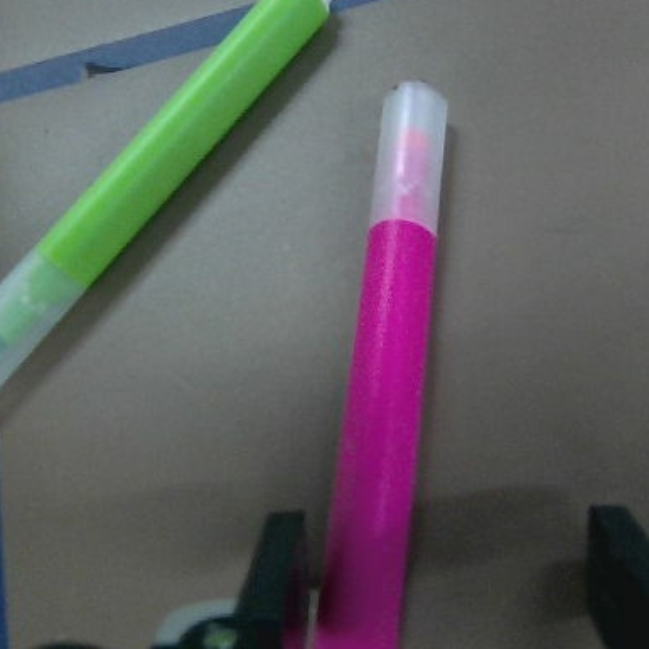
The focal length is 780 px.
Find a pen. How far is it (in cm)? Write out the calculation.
Location: (69, 258)
Opposite edges: (110, 164), (159, 208)
Size in the image = √((159 − 110)² + (208 − 164)²) = 66 px
True size ≈ 1.5 cm
Depth = focal length × true size ÷ size in the image = 780 × 1.5 ÷ 66 = 17.7 cm
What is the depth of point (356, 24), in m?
0.209
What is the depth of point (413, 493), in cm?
16.4
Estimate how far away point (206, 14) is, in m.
0.216
